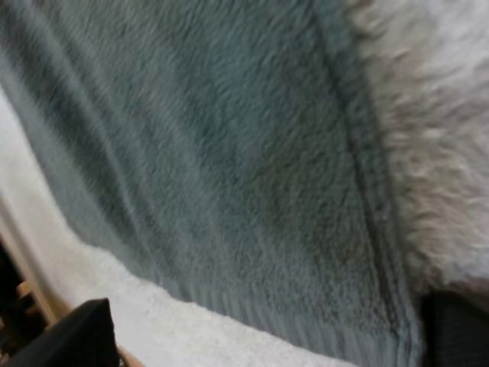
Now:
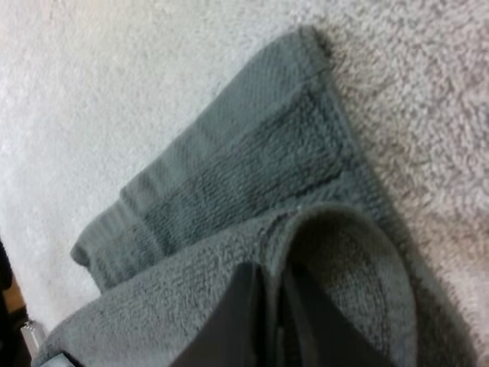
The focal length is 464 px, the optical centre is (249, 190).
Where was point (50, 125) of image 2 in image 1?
out of view
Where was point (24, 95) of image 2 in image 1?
out of view
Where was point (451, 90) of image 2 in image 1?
out of view
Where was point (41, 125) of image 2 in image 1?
out of view
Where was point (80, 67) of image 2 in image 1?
out of view
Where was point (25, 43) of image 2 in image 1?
out of view
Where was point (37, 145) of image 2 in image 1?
out of view
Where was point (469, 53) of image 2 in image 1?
out of view
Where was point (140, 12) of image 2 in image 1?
out of view
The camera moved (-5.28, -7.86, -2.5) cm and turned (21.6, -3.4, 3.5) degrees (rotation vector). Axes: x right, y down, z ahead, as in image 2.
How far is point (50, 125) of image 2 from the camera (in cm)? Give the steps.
In image 1: out of view, so can't triangulate
Estimated depth ~ 32.7 cm
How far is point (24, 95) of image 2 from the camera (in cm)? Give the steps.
In image 1: out of view, so can't triangulate
Estimated depth ~ 34.7 cm
